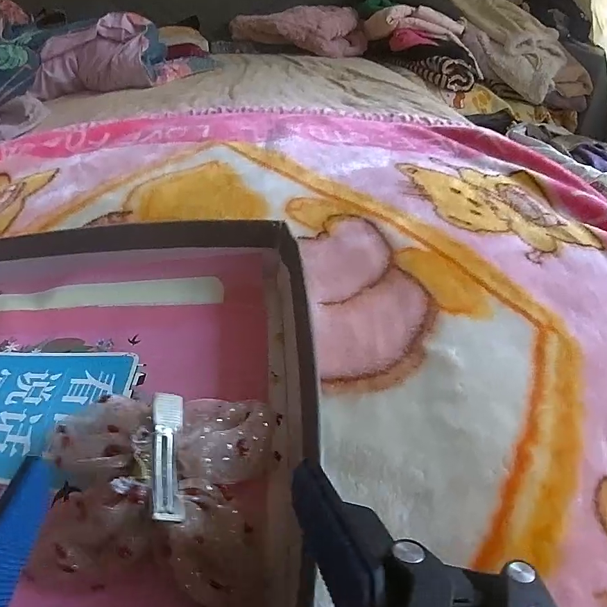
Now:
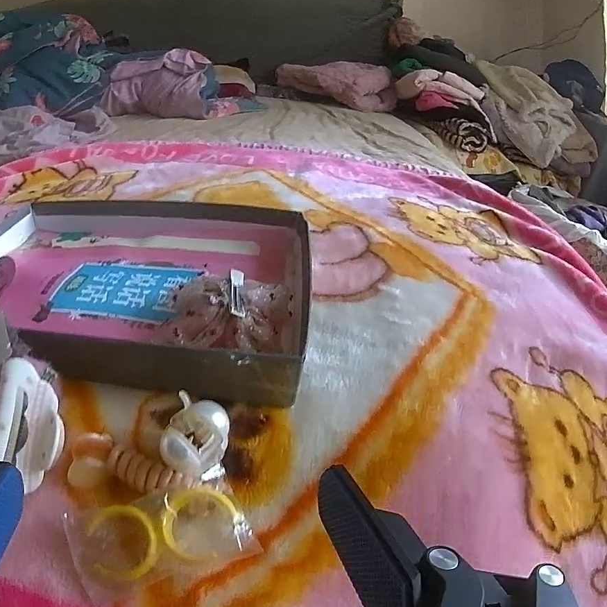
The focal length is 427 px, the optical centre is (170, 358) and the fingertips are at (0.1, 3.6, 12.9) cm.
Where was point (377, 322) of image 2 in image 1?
[432, 433]
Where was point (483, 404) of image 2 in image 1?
[590, 582]
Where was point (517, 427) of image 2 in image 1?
out of view
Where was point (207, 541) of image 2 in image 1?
out of view
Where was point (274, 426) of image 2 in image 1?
out of view
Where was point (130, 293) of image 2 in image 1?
[10, 424]
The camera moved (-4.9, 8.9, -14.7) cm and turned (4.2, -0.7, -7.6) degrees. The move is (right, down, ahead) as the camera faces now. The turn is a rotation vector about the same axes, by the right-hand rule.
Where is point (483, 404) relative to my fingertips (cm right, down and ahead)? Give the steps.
Same point in image 1: (590, 582)
Lens distortion: too large to triangulate
Depth ≈ 22.7 cm
Right of the camera ≈ 20.8 cm
Down from the camera ≈ 3.1 cm
Offset = (right, down, depth) − fingertips = (20.8, 3.1, 22.7) − (0.1, 3.6, 12.9) = (20.7, -0.5, 9.8) cm
If I closed now, would that point be between the fingertips? no
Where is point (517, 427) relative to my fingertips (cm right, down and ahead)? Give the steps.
Same point in image 1: out of view, so can't triangulate
Depth ≈ 20.9 cm
Right of the camera ≈ 22.8 cm
Down from the camera ≈ 4.6 cm
Offset = (right, down, depth) − fingertips = (22.8, 4.6, 20.9) − (0.1, 3.6, 12.9) = (22.7, 1.0, 8.0) cm
If I closed now, would that point be between the fingertips? no
